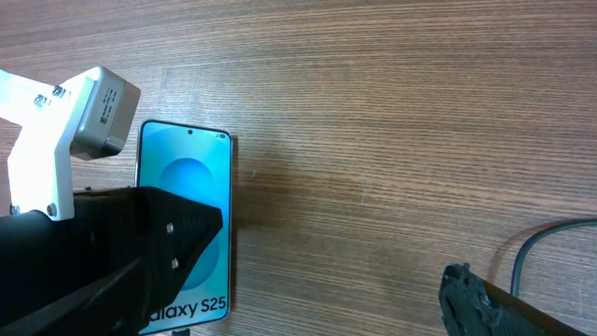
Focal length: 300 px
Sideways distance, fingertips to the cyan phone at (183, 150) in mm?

Left 83mm.

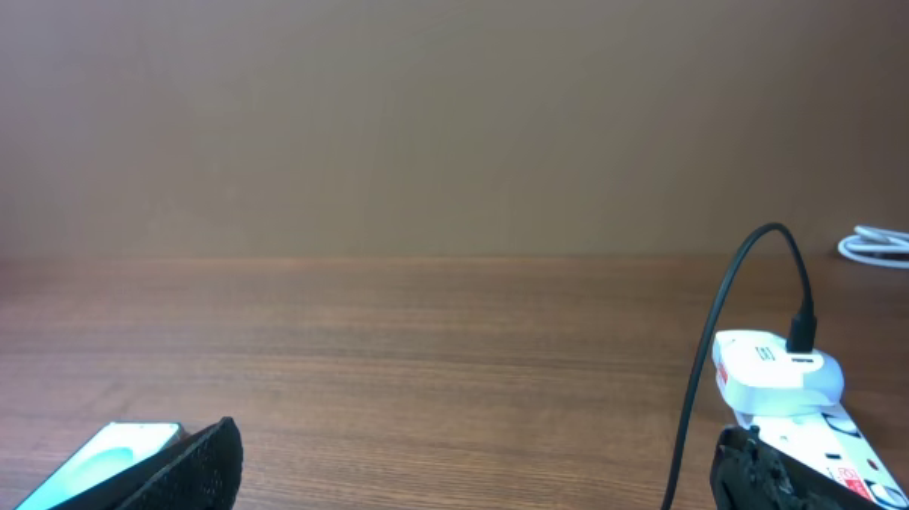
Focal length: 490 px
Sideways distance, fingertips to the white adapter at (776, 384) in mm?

Right 184mm.

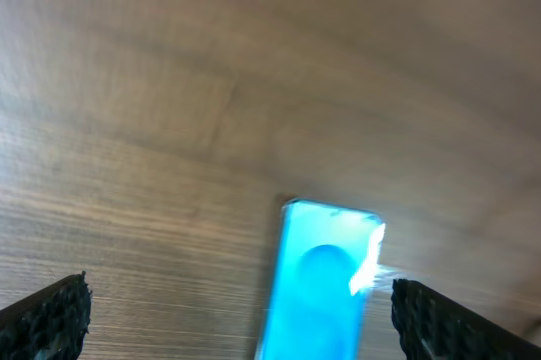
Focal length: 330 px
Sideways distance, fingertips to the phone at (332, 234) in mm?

Right 55mm.

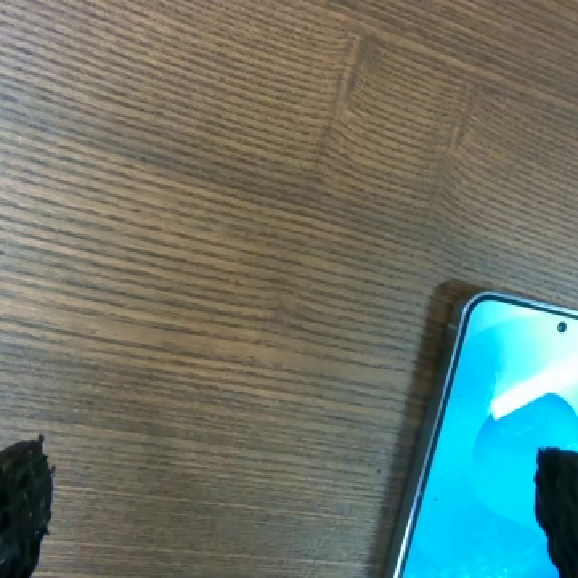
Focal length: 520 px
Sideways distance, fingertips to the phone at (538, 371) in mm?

Right 73mm.

